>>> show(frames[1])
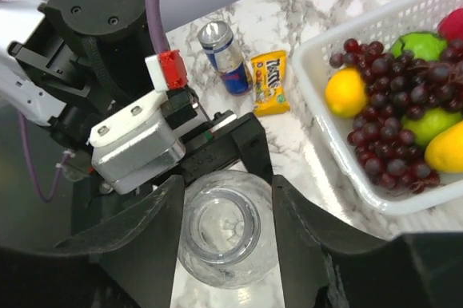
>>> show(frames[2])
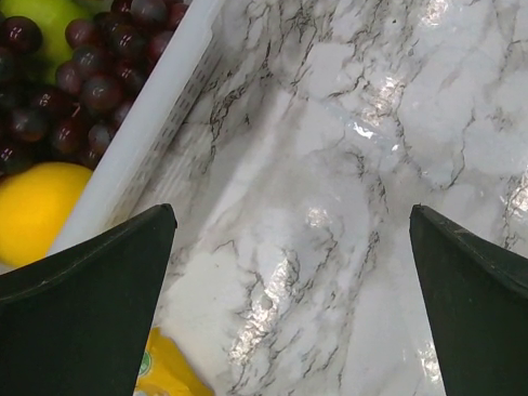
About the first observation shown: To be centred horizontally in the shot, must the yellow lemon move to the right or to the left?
Left.
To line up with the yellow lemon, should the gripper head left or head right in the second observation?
Left.
